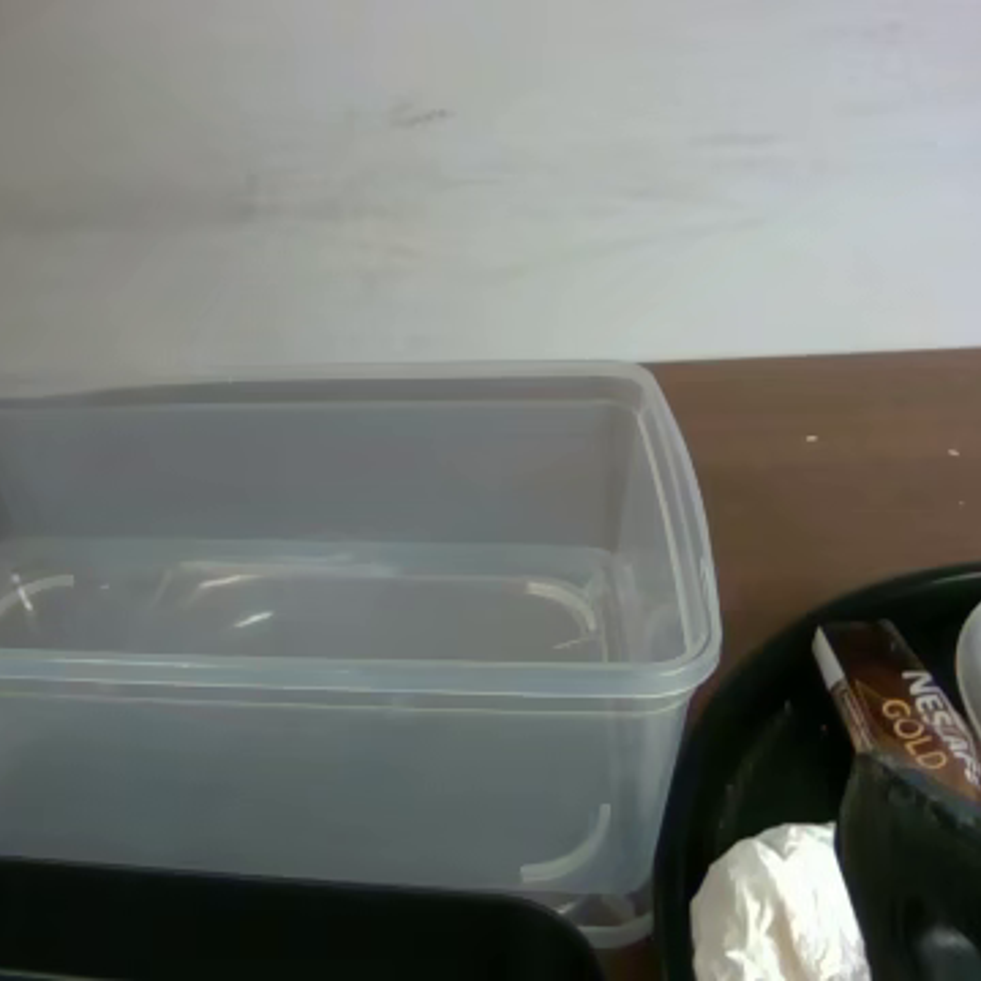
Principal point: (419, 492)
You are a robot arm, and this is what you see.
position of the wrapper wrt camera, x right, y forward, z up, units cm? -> (16.0, 29.4, -7.3)
